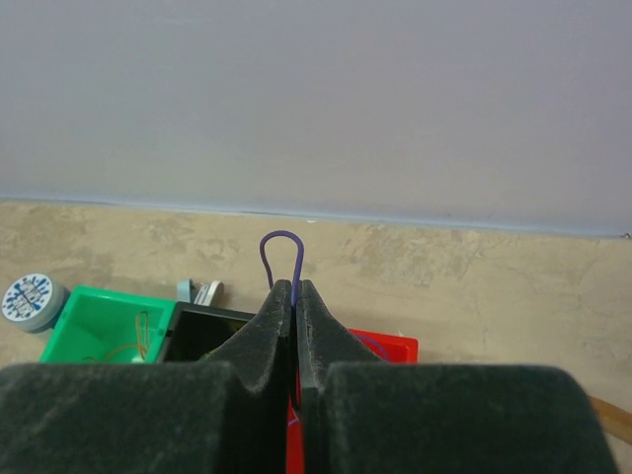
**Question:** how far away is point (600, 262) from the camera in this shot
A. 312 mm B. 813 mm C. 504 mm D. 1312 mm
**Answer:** C. 504 mm

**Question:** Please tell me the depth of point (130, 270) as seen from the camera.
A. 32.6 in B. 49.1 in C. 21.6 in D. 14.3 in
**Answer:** C. 21.6 in

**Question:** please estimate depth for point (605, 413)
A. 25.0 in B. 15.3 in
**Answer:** B. 15.3 in

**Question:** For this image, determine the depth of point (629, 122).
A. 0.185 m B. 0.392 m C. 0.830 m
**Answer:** B. 0.392 m

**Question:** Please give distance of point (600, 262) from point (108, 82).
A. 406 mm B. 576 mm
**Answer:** B. 576 mm

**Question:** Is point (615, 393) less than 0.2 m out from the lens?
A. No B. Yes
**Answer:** A. No

